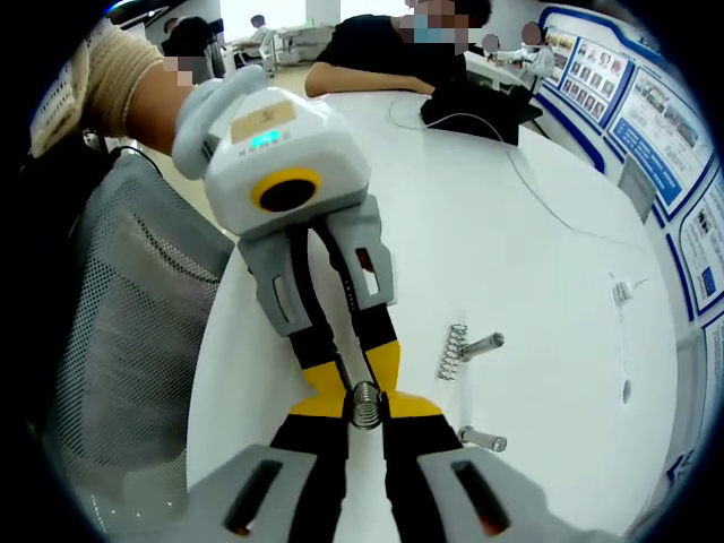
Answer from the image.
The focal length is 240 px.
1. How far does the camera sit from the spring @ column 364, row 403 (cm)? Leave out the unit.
10.9
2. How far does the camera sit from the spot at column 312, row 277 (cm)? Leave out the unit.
22.4
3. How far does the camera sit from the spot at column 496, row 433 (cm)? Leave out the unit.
16.5
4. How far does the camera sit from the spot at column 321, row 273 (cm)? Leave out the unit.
22.7
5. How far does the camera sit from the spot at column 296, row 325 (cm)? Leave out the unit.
12.9
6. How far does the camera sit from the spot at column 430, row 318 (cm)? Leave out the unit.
21.4
